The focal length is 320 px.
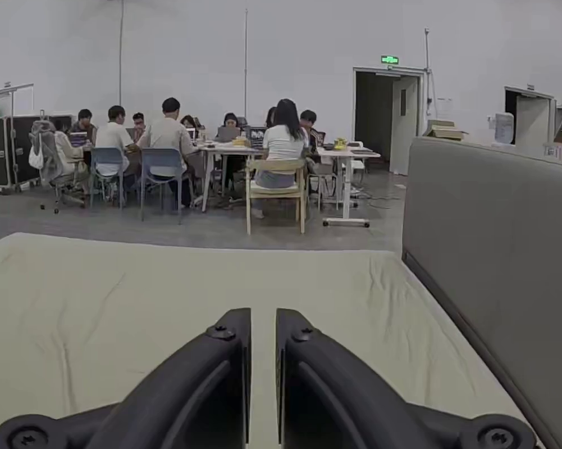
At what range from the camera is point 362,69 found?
5578 millimetres

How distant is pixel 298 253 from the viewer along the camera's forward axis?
1.396m

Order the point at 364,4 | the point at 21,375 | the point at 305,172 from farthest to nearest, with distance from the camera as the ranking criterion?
the point at 364,4, the point at 305,172, the point at 21,375

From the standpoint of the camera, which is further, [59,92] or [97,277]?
[59,92]

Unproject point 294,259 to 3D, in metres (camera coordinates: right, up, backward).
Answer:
(0.056, -0.148, -1.329)

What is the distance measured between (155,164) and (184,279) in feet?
7.765

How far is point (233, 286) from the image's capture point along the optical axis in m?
1.088

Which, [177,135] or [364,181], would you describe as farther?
[364,181]

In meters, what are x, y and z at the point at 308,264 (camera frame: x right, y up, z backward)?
(0.111, -0.162, -1.284)

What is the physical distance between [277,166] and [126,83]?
468.8cm

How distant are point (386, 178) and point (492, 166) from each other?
18.984 ft

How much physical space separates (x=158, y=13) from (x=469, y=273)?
22.027 feet

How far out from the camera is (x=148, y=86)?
5.529 meters

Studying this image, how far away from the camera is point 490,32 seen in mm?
5275

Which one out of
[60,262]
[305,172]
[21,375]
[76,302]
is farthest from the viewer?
[305,172]

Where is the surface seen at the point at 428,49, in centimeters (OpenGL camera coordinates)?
(309.3, 347.3, -544.1)

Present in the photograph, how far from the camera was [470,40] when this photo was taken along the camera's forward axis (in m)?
5.360

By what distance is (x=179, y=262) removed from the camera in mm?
1243

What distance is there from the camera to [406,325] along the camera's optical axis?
2.847 ft

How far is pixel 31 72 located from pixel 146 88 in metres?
3.168

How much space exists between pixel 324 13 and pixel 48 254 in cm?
609.8

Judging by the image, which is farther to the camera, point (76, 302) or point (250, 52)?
point (250, 52)

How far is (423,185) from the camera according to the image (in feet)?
3.689
